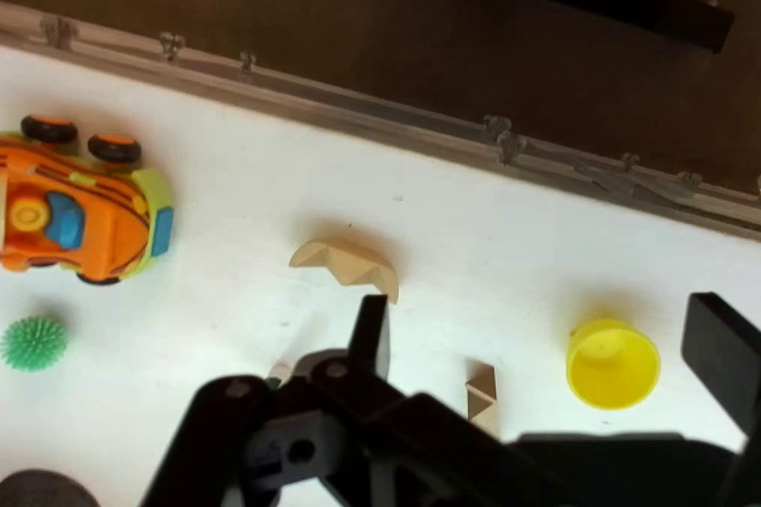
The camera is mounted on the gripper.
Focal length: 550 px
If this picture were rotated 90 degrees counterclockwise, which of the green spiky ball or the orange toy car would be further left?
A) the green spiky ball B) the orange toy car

B)

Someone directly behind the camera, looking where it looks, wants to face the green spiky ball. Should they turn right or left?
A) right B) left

B)

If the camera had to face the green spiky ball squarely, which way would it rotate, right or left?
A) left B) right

A)

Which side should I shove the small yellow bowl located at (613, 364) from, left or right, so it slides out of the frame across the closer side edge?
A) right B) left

B)

